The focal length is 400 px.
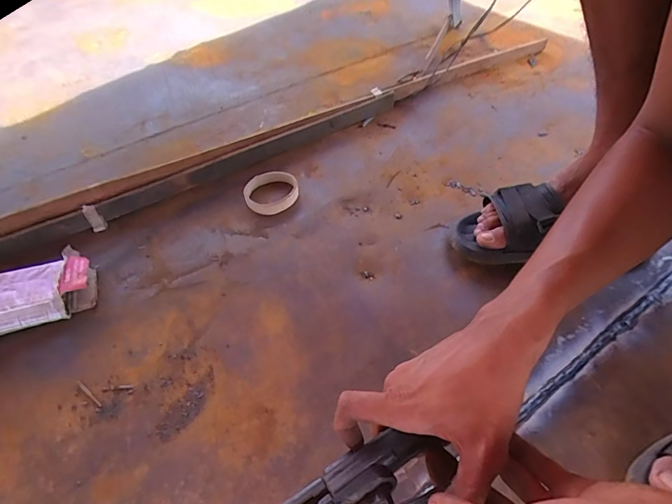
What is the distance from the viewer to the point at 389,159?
0.730m

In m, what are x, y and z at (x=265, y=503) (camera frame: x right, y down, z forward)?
(-0.067, 0.237, 0.375)

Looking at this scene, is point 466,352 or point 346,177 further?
point 346,177

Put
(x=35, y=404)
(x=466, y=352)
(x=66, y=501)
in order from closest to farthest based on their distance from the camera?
(x=466, y=352) → (x=66, y=501) → (x=35, y=404)

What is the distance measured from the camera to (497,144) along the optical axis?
0.758m

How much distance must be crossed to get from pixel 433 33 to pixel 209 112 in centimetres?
71.2

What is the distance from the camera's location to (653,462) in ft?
1.228

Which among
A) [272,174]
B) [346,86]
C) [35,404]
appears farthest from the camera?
[346,86]

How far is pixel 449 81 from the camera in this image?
0.903 meters

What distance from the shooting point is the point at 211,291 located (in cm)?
53.4

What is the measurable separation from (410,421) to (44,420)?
408 mm

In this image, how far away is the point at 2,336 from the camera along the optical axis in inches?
18.95

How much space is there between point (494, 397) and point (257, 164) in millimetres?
580

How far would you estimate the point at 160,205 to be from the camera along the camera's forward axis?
64.6 centimetres

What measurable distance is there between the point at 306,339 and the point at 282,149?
0.389 metres

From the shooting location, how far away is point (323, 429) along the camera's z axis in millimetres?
418

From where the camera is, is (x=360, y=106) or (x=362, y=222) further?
(x=360, y=106)

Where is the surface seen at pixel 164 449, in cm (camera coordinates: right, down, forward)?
(-17.8, 20.4, 40.5)

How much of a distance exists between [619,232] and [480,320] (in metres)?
0.123

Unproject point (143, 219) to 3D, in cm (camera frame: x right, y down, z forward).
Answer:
(-31.2, -5.2, 63.0)

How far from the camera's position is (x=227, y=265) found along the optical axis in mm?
560

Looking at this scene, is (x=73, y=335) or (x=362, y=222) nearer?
(x=73, y=335)

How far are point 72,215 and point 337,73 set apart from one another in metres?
0.700
